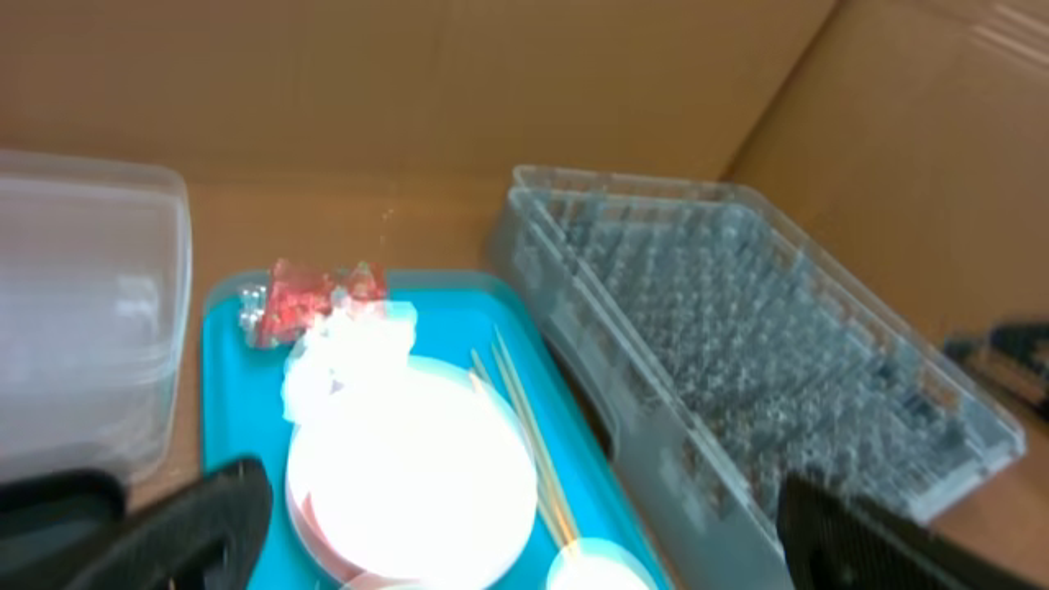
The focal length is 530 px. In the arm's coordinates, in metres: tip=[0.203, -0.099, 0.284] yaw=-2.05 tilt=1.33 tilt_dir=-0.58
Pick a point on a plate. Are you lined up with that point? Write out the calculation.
Plate: at (412, 477)
Spot straight below the gripper: below the picture
Offset right in the picture: about 0.029 m
Offset up in the picture: about 0.166 m
Picture right, in the arm's axes = (cos(yaw), sin(yaw)) = (cos(-2.05), sin(-2.05)) = (-0.461, -0.887)
Picture up, in the arm's axes = (-sin(yaw), cos(yaw)) = (0.887, -0.461)
Move = offset right * picture right + offset up * picture up = 0.029 * (-0.461, -0.887) + 0.166 * (0.887, -0.461) = (0.134, -0.102) m
New position = tip + move = (0.203, -0.099) + (0.134, -0.102) = (0.337, -0.201) m
Distance to move = sqrt(0.134^2 + (-0.102)^2) = 0.168 m
Lined up (within 0.02 m)? 0.168 >= 0.02, so no
